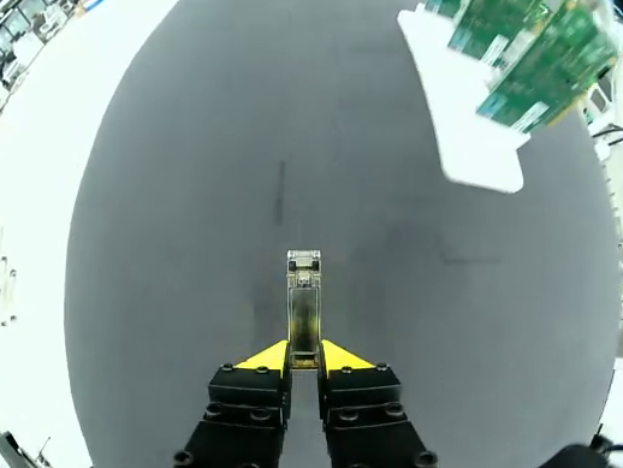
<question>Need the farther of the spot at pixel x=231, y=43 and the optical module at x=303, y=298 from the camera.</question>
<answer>The spot at pixel x=231, y=43 sits farther back.</answer>
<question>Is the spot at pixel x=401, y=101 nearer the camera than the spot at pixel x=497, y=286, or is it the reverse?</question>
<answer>The spot at pixel x=497, y=286 is closest.</answer>
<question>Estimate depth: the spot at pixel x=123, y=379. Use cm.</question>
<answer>It's 11.7 cm away.</answer>
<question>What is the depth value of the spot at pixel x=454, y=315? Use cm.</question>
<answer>13.4 cm or so.</answer>
